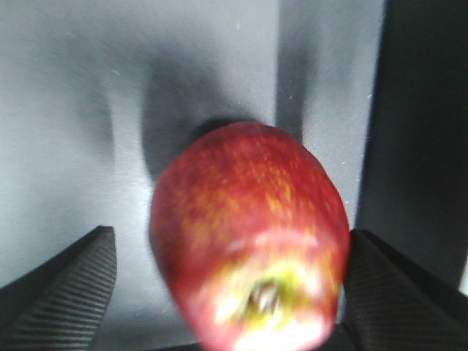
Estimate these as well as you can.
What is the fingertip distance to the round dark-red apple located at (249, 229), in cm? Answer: around 2.7 centimeters
